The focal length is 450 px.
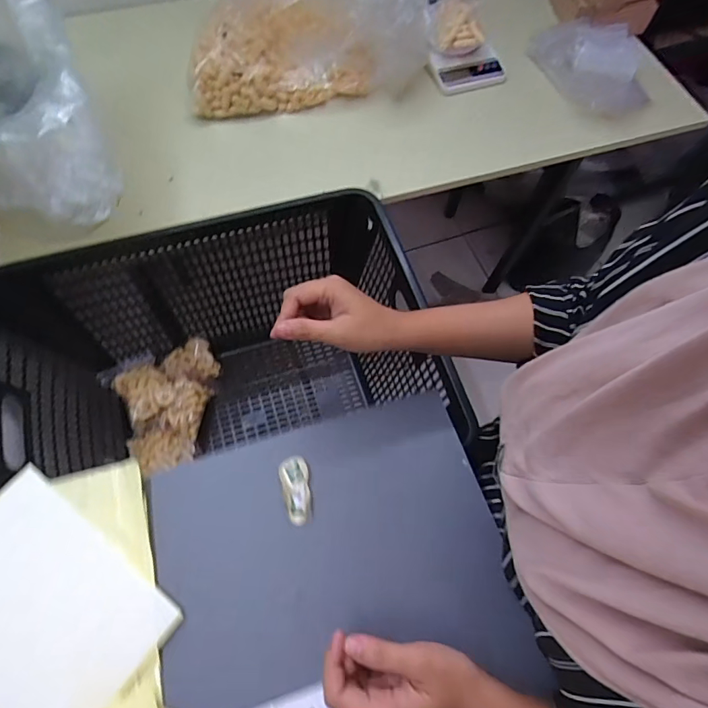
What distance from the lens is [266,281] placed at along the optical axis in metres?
0.790

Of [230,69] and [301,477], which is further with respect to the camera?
[230,69]

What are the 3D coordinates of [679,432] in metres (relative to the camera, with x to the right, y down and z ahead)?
(0.150, 0.036, 0.208)

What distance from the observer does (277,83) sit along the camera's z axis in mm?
772

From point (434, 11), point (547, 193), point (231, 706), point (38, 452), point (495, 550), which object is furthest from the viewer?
point (547, 193)

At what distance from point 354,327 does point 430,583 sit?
22.4cm

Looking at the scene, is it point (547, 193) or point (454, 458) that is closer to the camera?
point (454, 458)

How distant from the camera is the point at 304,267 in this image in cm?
78.1

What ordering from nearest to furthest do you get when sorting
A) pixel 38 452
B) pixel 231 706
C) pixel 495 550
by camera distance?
pixel 231 706 → pixel 495 550 → pixel 38 452

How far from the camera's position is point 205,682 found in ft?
1.128

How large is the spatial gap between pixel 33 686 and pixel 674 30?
1.560 metres

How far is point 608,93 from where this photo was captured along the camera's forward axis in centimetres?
81.5

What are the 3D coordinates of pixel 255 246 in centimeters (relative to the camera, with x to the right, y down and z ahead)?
(-15.4, -16.8, 70.5)

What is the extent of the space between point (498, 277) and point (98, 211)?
1252 mm

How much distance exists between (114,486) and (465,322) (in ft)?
1.125

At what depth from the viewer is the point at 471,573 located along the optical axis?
382mm

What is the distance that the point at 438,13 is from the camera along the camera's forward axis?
33.40 inches

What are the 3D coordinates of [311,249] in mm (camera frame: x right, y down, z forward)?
(-71, -174, 750)

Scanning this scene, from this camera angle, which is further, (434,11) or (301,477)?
(434,11)

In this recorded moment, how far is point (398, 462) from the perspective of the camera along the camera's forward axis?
427mm

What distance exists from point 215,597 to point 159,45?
1023 millimetres

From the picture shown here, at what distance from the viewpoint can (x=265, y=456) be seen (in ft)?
1.376

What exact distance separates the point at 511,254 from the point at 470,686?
51.50 inches
